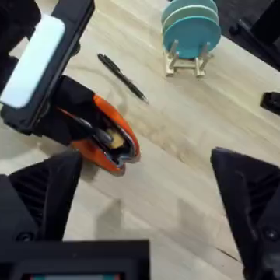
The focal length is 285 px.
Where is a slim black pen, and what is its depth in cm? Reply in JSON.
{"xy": [122, 76], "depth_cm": 58.8}
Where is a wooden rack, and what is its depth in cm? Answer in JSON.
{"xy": [200, 64], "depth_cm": 60.9}
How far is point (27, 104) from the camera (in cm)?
22.6
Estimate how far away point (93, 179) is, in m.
0.531
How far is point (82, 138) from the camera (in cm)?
44.4
